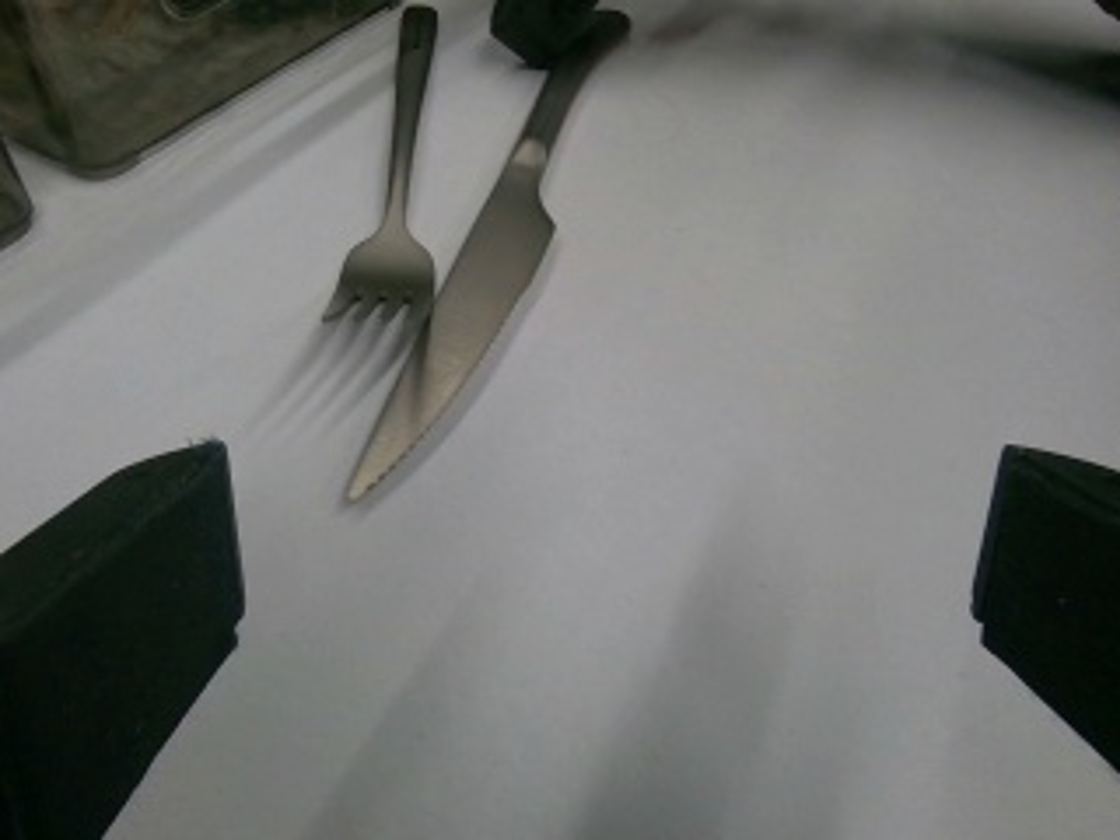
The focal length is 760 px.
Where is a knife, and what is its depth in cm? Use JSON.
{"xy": [505, 246], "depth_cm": 20.1}
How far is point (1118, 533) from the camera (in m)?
0.066
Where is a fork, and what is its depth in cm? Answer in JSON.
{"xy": [386, 278], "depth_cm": 18.9}
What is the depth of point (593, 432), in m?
0.170
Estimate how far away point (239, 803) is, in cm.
11.7
